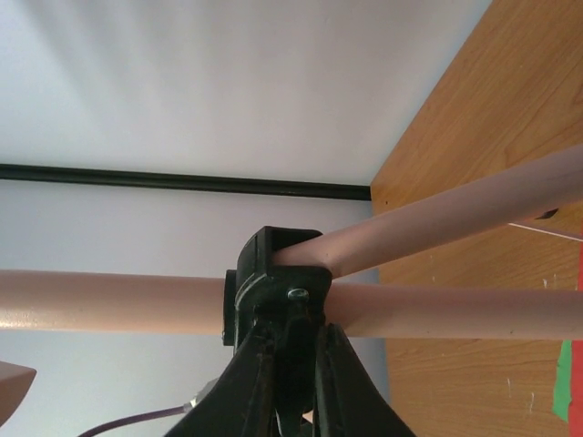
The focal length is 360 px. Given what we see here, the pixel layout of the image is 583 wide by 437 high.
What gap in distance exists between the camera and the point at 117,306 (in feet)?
0.35

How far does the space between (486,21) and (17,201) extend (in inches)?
38.06

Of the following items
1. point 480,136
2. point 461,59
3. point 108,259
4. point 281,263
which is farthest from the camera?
point 108,259

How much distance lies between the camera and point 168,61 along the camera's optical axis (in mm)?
531

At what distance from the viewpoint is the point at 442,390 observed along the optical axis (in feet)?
1.62

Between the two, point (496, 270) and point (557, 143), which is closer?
point (557, 143)

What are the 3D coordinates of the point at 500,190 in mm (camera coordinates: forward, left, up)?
(92, -54, 7)

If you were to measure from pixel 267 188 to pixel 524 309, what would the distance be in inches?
30.50

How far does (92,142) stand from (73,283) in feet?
2.38

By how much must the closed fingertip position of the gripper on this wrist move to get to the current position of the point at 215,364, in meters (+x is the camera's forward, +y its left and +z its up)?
(0.637, 0.158, -0.272)

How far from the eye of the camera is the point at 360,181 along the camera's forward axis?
0.87 m

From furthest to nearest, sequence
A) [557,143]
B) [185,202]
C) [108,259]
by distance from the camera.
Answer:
1. [185,202]
2. [108,259]
3. [557,143]

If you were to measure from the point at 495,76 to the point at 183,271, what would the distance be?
0.68m

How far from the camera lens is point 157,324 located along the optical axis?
0.362 feet

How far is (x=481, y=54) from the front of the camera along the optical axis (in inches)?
17.65

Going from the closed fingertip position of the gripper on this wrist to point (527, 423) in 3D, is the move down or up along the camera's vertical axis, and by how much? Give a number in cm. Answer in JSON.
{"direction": "down", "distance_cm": 16.9}

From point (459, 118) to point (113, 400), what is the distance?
0.79 m

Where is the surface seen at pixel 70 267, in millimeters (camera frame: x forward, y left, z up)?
(768, 480, -110)

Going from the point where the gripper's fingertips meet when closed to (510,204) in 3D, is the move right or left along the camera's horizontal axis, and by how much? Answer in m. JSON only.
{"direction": "right", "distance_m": 0.055}

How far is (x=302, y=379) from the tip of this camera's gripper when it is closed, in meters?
0.01

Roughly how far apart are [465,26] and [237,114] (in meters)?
0.38

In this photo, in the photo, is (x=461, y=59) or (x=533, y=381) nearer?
(x=533, y=381)

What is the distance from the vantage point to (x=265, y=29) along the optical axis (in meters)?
0.48

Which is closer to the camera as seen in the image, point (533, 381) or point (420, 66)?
point (533, 381)

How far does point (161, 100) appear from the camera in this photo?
612 millimetres

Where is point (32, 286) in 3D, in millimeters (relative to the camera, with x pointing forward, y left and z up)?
(108, 79, -21)

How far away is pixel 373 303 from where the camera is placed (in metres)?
0.11
